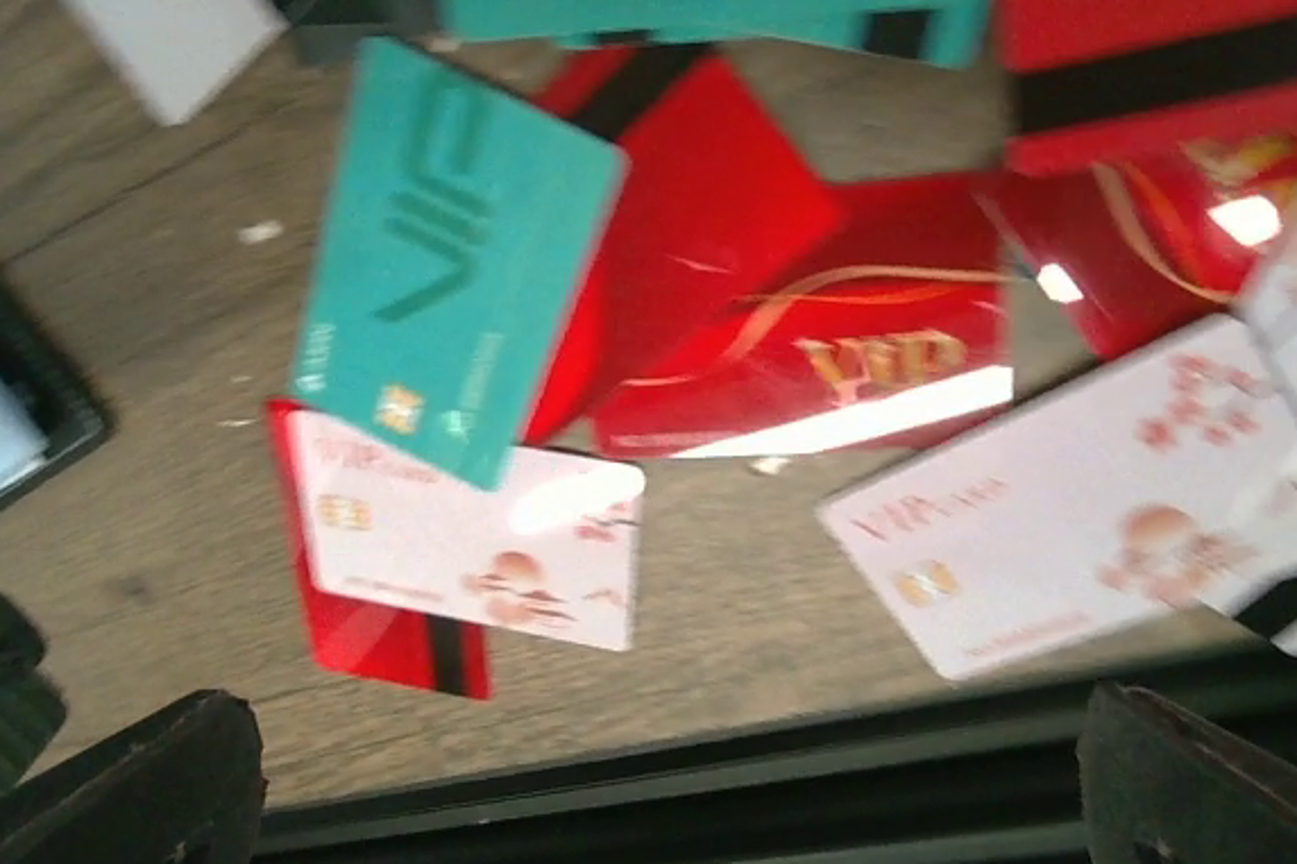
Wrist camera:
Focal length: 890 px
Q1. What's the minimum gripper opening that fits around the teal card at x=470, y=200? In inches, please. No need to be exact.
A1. 2

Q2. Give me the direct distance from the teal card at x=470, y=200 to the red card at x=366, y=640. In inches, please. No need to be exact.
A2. 5

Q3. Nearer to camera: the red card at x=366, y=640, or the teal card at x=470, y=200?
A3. teal card

